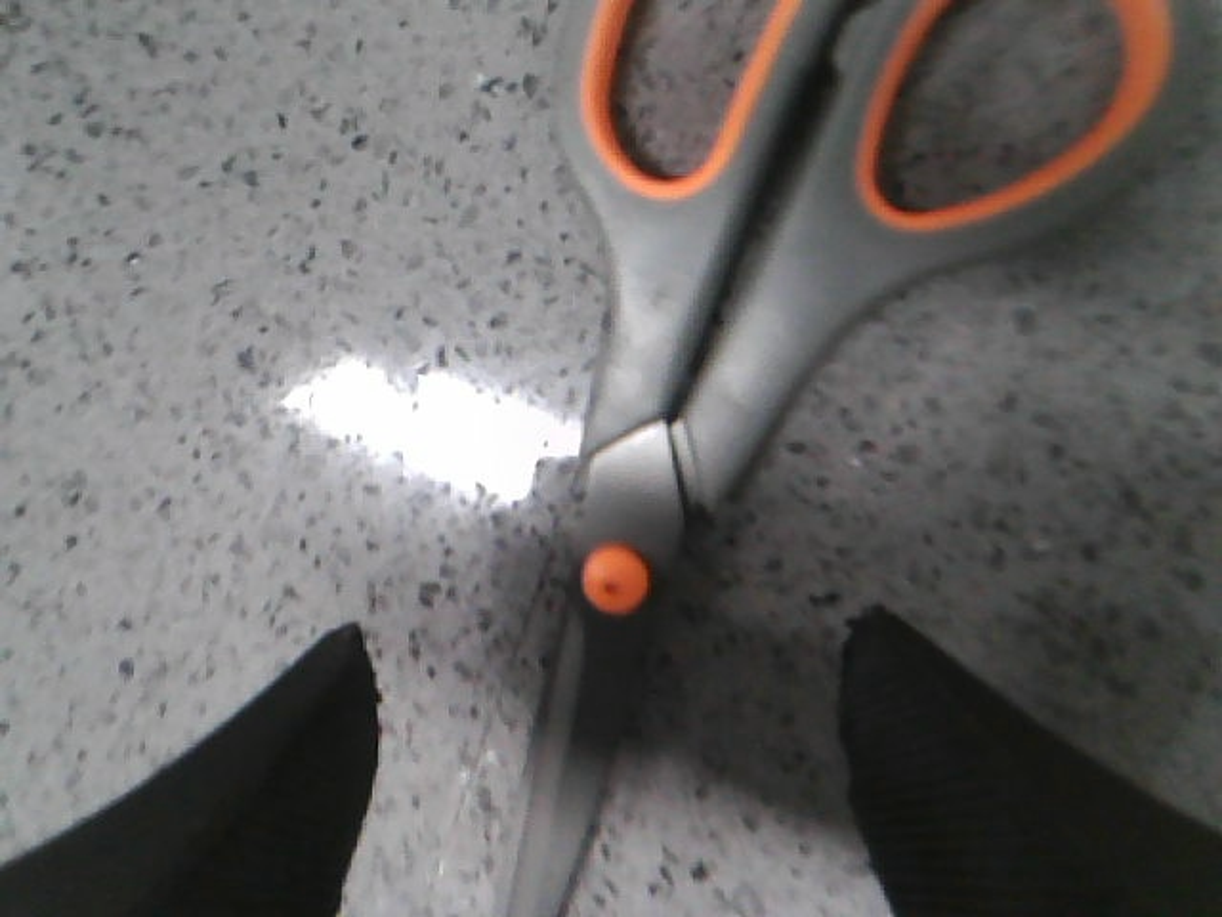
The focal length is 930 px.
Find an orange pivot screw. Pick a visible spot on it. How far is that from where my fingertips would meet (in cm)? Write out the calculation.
Where the fingertips would meet: pixel (623, 692), depth ≈ 11.7 cm
Orange pivot screw: pixel (617, 572), depth ≈ 14.0 cm
Forward = object depth − fingertip depth = 14.0 − 11.7 = 2.3 cm
Right of the fingertips ≈ -0.1 cm
Down from the fingertips ≈ -1.2 cm
Distance = √(forward² + right² + down²) = √(2.3² + (-0.1)² + (-1.2)²) = 2.6 cm
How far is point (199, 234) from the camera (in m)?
0.15
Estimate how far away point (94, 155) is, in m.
0.15
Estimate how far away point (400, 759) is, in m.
0.16
